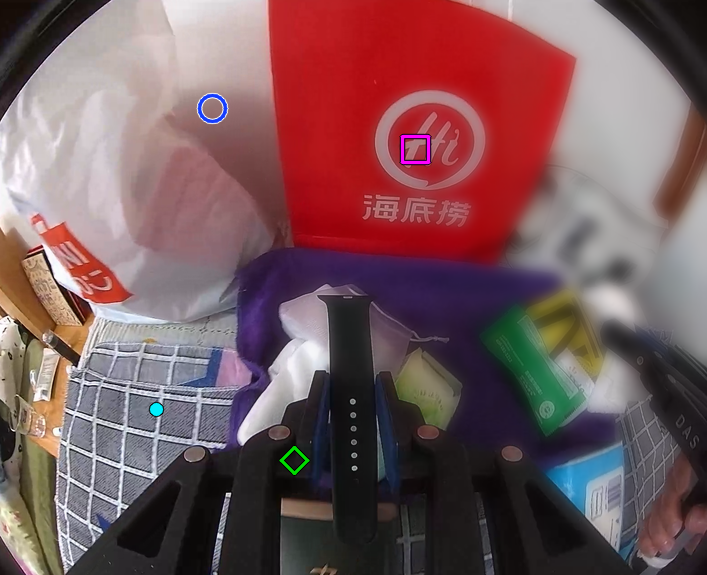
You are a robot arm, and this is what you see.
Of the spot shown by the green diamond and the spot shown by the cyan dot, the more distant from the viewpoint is the spot shown by the cyan dot.
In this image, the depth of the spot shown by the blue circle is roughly 23.2 cm.
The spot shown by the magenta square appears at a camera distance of 18.7 cm.
